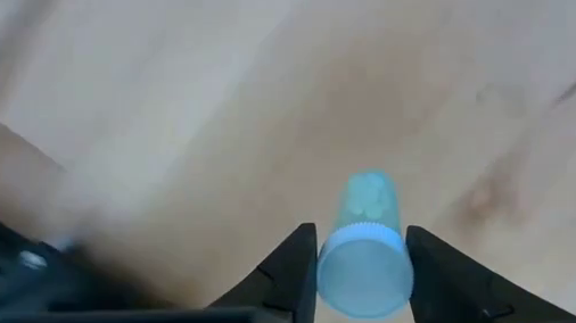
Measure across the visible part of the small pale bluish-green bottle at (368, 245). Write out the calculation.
Physical size ≈ 2.1 cm
Opposite edges: (323, 245), (405, 245)
Apparent size = 405 - 323 = 82 px
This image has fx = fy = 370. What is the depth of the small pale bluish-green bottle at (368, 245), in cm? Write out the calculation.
Depth = focal length · physical size / apparent size = 370 · 2.1 / 82 = 9.5 cm
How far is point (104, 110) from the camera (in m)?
0.21
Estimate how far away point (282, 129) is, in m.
0.21
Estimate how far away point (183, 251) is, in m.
0.24
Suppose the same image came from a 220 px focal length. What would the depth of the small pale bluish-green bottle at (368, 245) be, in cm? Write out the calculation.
Depth = focal length · physical size / apparent size = 220 · 2.1 / 82 = 5.6 cm
